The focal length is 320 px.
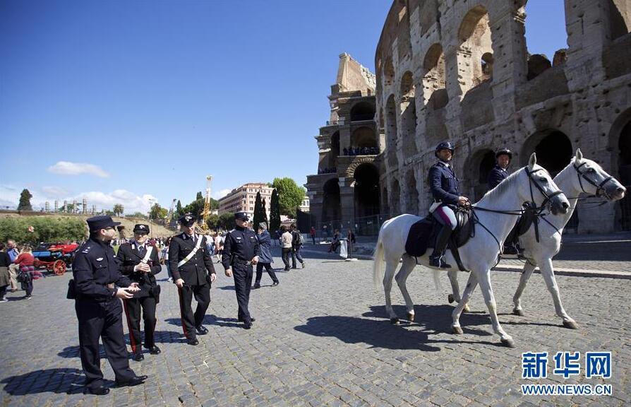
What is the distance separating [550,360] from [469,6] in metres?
20.2

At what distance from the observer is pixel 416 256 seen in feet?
16.5

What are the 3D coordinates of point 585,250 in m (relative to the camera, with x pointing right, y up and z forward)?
(9.72, -1.69, 11.59)

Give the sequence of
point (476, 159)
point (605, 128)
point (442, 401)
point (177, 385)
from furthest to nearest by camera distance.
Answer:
point (476, 159), point (605, 128), point (177, 385), point (442, 401)

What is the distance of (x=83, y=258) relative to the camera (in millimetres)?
3520

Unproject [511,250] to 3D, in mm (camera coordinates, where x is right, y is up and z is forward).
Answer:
(3255, -780, 5352)

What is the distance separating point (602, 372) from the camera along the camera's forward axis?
3246mm

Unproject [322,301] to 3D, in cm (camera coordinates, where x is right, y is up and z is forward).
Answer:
(15, -222, 731)

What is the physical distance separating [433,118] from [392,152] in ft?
25.4

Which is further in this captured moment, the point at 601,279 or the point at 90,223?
the point at 601,279

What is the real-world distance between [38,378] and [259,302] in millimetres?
4248

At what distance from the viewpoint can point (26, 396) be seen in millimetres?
3607

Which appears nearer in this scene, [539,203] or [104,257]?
[104,257]

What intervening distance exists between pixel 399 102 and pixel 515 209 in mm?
23445

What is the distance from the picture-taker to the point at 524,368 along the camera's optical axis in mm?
3441

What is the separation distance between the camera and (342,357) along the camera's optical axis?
4.07 meters

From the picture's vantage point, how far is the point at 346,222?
29453 mm

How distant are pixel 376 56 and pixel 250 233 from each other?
109ft

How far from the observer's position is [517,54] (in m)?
15.7

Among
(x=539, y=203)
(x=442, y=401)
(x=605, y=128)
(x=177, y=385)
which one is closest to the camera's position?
(x=442, y=401)

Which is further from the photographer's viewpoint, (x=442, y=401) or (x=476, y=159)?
(x=476, y=159)

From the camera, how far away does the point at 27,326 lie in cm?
695

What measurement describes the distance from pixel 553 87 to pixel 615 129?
119 inches
